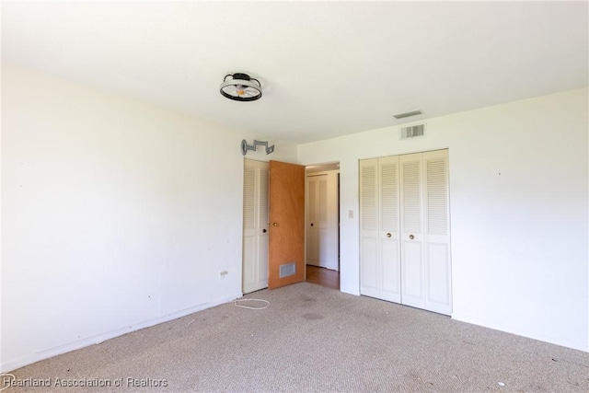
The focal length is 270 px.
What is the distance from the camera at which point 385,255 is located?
3973 millimetres

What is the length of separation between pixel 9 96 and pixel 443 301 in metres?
4.84

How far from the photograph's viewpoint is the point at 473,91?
8.91 feet

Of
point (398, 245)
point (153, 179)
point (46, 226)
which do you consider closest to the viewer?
point (46, 226)

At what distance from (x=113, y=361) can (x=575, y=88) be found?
490cm

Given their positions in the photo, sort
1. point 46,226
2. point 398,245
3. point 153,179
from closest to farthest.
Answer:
1. point 46,226
2. point 153,179
3. point 398,245

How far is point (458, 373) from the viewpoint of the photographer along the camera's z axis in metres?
2.20

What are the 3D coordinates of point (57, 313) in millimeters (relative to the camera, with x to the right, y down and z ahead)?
(-2107, 1039, 2438)

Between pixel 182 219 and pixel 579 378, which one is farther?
pixel 182 219

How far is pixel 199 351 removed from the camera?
2.51m

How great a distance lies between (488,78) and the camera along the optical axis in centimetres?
244

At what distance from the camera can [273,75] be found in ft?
7.93

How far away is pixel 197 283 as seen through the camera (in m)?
3.49

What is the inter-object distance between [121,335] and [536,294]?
4.23m

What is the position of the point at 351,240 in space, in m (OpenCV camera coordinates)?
(0.89, 0.70, 4.31)

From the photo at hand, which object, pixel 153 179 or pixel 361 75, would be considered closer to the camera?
pixel 361 75

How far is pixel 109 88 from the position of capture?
8.82 ft

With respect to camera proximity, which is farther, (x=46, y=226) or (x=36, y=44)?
(x=46, y=226)

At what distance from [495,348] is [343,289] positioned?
6.80 ft

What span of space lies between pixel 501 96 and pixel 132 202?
13.1 feet

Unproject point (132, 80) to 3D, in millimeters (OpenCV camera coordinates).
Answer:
(-1493, -1066, 2520)

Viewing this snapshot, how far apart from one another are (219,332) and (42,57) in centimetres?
288

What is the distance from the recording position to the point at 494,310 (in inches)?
118
